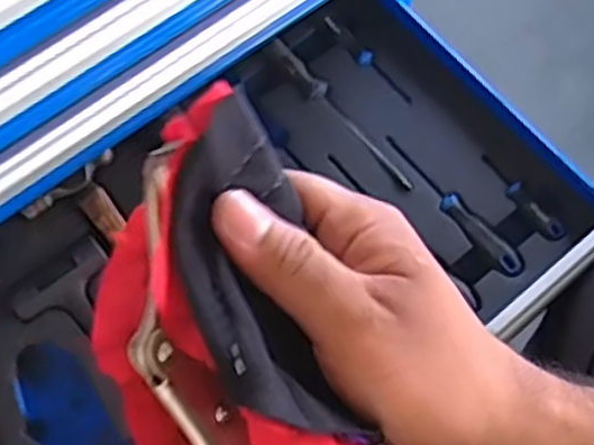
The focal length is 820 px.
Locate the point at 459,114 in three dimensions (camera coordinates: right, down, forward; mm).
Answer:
(155, -103, 771)

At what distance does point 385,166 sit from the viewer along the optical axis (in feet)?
2.507

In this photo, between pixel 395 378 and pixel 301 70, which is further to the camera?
pixel 301 70

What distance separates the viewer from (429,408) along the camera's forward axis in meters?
0.262

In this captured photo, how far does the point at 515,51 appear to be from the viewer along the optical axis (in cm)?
166.0

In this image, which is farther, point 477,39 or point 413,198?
point 477,39

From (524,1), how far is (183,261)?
1539mm

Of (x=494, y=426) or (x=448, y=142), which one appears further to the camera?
(x=448, y=142)

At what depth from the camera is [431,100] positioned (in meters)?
0.780

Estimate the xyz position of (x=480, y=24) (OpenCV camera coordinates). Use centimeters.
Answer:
(37.7, -40.6, 167.5)

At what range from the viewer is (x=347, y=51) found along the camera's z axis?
81.1 centimetres

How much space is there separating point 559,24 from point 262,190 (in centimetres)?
150.4

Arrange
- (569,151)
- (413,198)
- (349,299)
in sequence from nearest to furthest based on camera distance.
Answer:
(349,299) < (413,198) < (569,151)

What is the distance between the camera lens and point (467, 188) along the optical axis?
29.49 inches

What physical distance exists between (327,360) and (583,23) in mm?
1547

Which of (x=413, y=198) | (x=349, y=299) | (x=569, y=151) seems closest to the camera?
(x=349, y=299)

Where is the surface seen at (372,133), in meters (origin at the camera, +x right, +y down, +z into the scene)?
(0.072, -0.084, 0.773)

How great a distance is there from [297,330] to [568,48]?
1513 mm

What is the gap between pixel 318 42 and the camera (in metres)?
0.816

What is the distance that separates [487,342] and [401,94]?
1.749 feet

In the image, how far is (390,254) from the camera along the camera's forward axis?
273mm

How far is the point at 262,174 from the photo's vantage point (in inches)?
10.97

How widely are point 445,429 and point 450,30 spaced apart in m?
1.531
